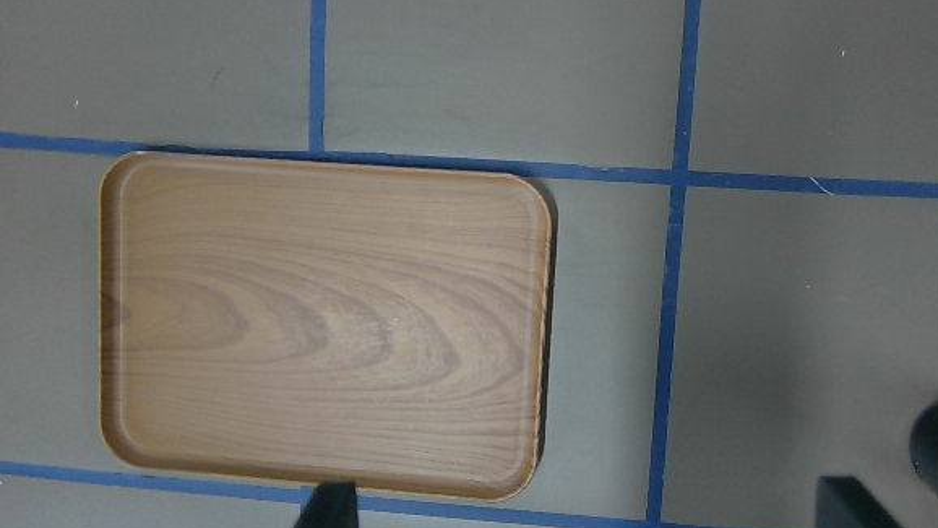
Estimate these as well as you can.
* **fingertip plane to the tray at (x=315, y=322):** 354 mm
* **lateral correction for the tray:** left
